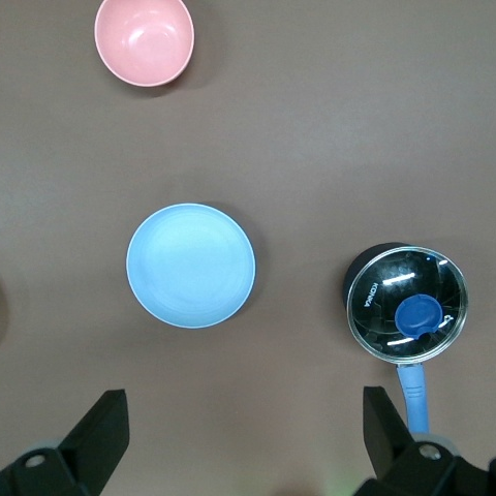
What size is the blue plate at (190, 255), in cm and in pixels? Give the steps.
Real span ≈ 19.7 cm
Edge pixels: (127, 266), (254, 266)
Apparent span = 254 - 127 = 127 px
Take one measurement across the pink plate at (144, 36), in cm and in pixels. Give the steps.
Real span ≈ 13.6 cm
Edge pixels: (96, 43), (193, 43)
Apparent span = 193 - 96 = 97 px
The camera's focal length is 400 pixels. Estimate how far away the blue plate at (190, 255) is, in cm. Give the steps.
Depth = focal length · real span / apparent span = 400 · 19.7 / 127 = 62.0 cm
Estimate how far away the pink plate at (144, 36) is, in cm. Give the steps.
Depth = focal length · real span / apparent span = 400 · 13.6 / 97 = 56.1 cm
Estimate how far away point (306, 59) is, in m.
0.592
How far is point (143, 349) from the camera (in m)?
0.670
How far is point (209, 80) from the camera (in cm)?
60.0
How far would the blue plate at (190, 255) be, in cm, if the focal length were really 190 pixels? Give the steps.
Depth = focal length · real span / apparent span = 190 · 19.7 / 127 = 29.5 cm
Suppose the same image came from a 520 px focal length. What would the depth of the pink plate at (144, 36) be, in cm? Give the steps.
Depth = focal length · real span / apparent span = 520 · 13.6 / 97 = 72.9 cm
